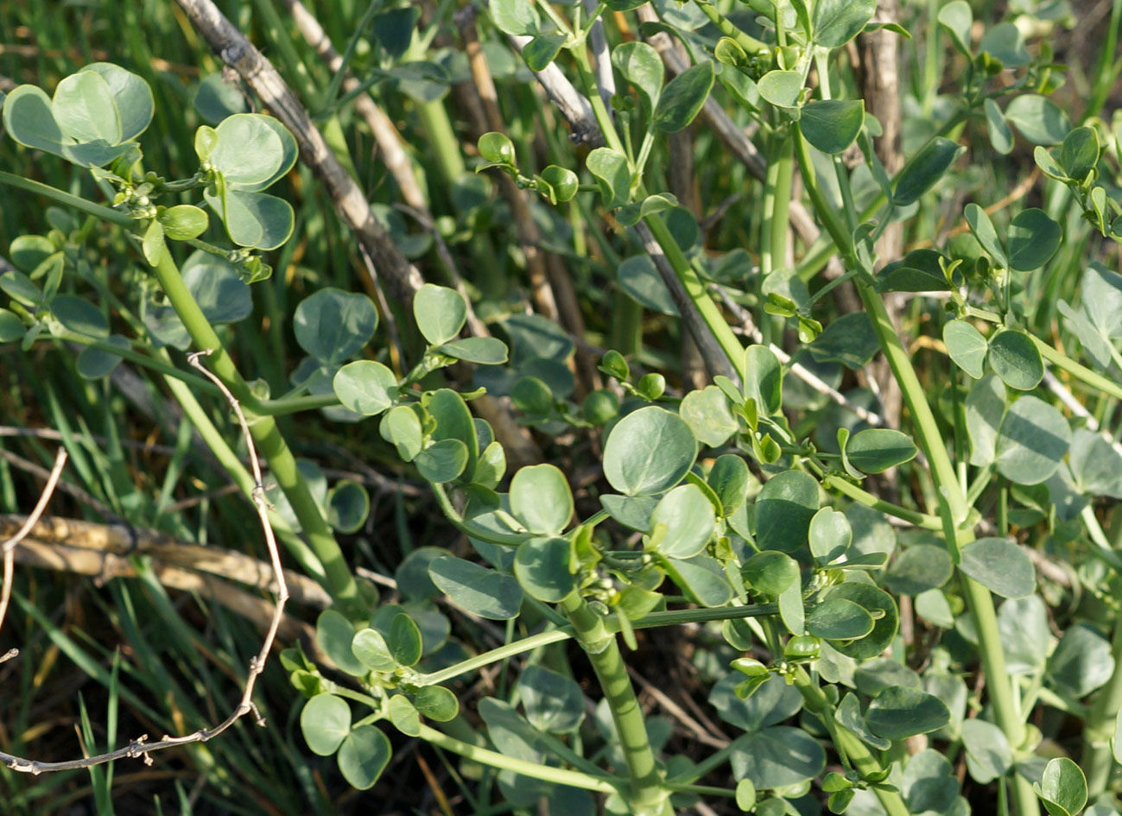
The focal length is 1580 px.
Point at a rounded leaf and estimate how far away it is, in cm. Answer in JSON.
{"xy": [777, 758], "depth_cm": 44.7}
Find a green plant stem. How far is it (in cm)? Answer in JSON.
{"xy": [266, 440], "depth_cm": 44.9}
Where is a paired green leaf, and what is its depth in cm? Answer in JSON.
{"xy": [649, 452], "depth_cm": 37.0}
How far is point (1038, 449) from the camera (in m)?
0.445
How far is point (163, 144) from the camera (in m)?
0.681
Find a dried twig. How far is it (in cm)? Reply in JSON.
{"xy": [795, 367], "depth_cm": 49.2}
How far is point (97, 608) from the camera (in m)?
0.656
